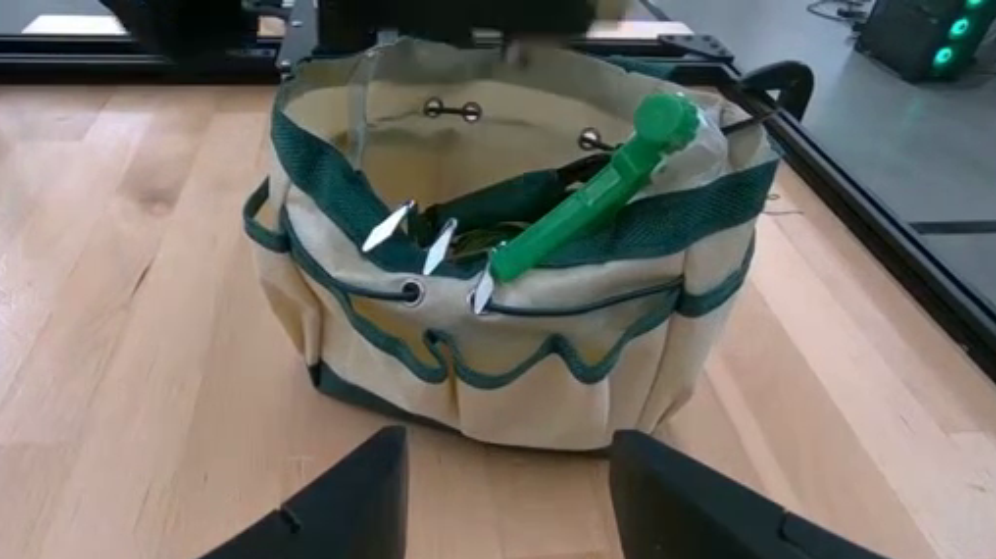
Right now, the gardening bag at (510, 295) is 11.0 cm from the gripper tips.
